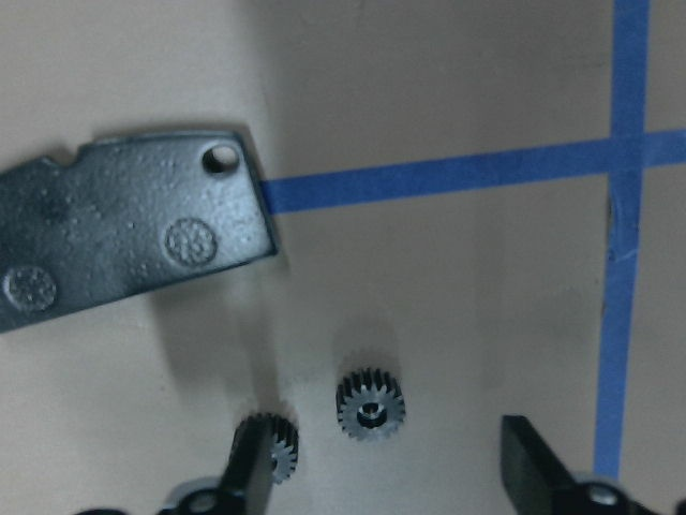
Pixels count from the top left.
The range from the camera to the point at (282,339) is 15.7 centimetres.
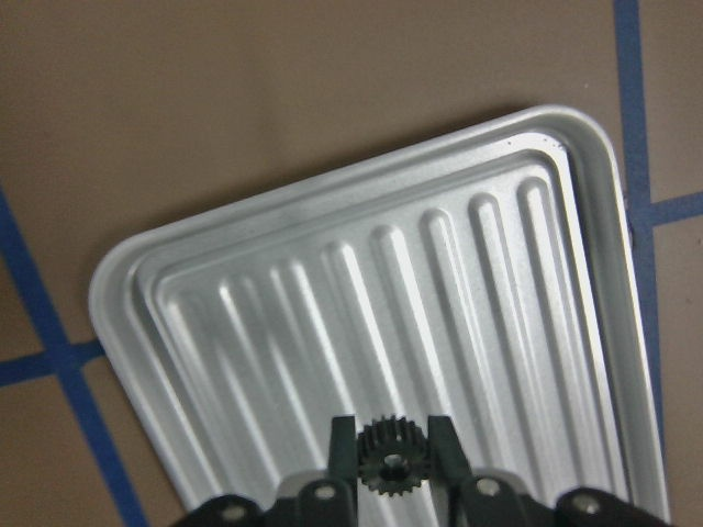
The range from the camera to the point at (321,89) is 18.2 centimetres.
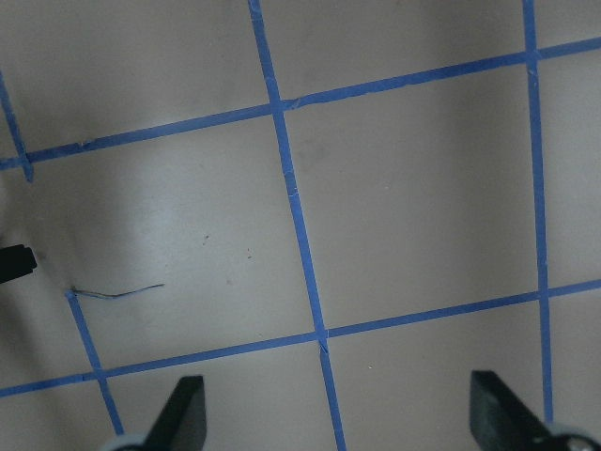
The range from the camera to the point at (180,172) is 42.4 centimetres.
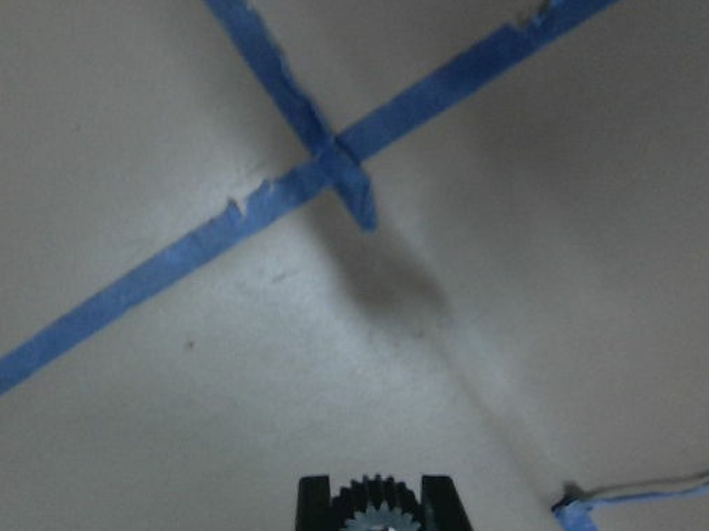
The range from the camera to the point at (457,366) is 20.1 centimetres.
